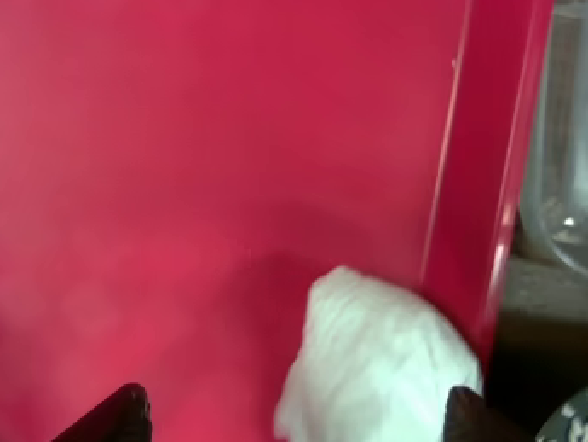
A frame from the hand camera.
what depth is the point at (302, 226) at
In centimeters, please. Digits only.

14.4

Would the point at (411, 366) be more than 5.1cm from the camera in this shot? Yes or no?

yes

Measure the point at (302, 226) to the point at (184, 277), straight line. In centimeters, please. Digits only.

3.3

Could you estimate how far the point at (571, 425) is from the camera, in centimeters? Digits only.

15.9

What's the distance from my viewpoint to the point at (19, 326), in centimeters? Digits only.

13.6

